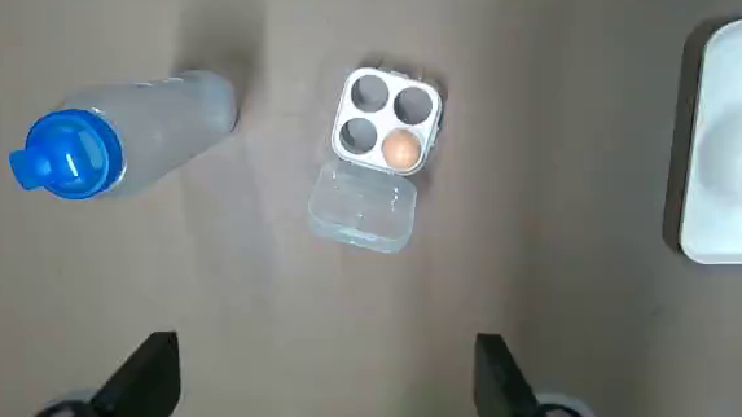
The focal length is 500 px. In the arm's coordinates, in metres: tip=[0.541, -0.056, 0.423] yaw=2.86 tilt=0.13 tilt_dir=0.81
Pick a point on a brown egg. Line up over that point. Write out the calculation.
Brown egg: pixel (402, 148)
Where the gripper would land: (377, 138)
Offset right in the image ~ 0.026 m
Offset up in the image ~ -0.007 m
Image right, in the arm's axes = (cos(yaw), sin(yaw)) = (cos(2.86), sin(2.86)) = (-0.961, 0.278)
Image up, in the arm's axes = (-sin(yaw), cos(yaw)) = (-0.278, -0.961)
Move = offset right * image right + offset up * image up = 0.026 * (-0.961, 0.278) + (-0.007) * (-0.278, -0.961) = (-0.023, 0.014) m
New position = tip + move = (0.541, -0.056) + (-0.023, 0.014) = (0.518, -0.042) m
Distance to move = sqrt((-0.023)**2 + 0.014**2) = 0.027 m
Lined up to begin with (within 0.02 m)? 0.027 >= 0.02, so no
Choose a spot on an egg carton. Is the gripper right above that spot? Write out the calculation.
Egg carton: pixel (382, 102)
Where the gripper would land: (377, 138)
Offset right in the image ~ 0.005 m
Offset up in the image ~ 0.037 m
Image right, in the arm's axes = (cos(yaw), sin(yaw)) = (cos(2.86), sin(2.86)) = (-0.961, 0.278)
Image up, in the arm's axes = (-sin(yaw), cos(yaw)) = (-0.278, -0.961)
Move = offset right * image right + offset up * image up = 0.005 * (-0.961, 0.278) + 0.037 * (-0.278, -0.961) = (-0.015, -0.034) m
New position = tip + move = (0.541, -0.056) + (-0.015, -0.034) = (0.526, -0.090) m
Distance to move = sqrt((-0.015)**2 + (-0.034)**2) = 0.037 m
Lined up (within 0.02 m)? 0.037 >= 0.02, so no
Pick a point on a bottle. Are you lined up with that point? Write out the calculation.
Bottle: pixel (112, 139)
Where the gripper would land: (377, 138)
Offset right in the image ~ -0.177 m
Offset up in the image ~ 0.031 m
Image right, in the arm's axes = (cos(yaw), sin(yaw)) = (cos(2.86), sin(2.86)) = (-0.961, 0.278)
Image up, in the arm's axes = (-sin(yaw), cos(yaw)) = (-0.278, -0.961)
Move = offset right * image right + offset up * image up = -0.177 * (-0.961, 0.278) + 0.031 * (-0.278, -0.961) = (0.161, -0.079) m
New position = tip + move = (0.541, -0.056) + (0.161, -0.079) = (0.702, -0.135) m
Distance to move = sqrt(0.161**2 + (-0.079)**2) = 0.179 m
Lined up (within 0.02 m)? 0.179 >= 0.02, so no
